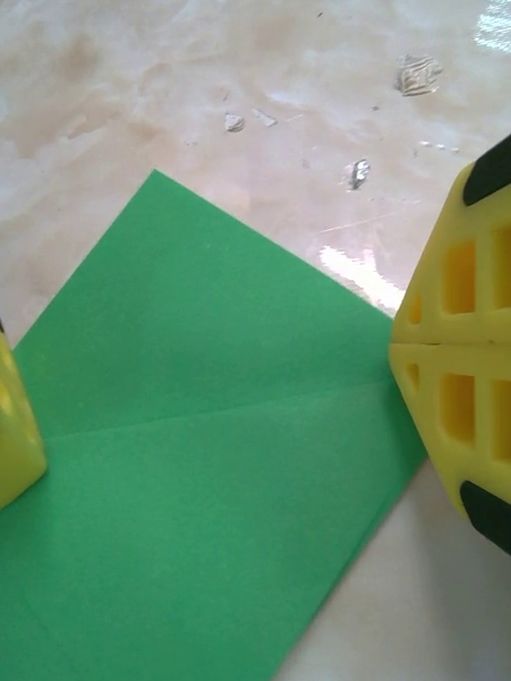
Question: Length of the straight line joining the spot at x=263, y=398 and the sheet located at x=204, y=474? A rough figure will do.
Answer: ~21 mm

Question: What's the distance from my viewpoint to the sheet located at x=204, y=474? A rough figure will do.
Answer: ~95 mm

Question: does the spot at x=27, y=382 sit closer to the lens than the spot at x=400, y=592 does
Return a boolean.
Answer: False

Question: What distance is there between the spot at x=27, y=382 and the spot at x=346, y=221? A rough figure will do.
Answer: ~93 mm

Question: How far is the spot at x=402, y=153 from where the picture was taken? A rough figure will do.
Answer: ~124 mm

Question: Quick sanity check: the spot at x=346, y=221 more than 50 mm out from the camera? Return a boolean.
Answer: True

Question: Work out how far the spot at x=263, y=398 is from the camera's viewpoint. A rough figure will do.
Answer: ~100 mm

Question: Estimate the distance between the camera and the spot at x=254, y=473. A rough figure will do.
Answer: ~93 mm

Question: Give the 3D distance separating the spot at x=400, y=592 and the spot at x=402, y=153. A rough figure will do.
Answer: ~108 mm

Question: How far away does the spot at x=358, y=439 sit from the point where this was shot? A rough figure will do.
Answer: ~91 mm

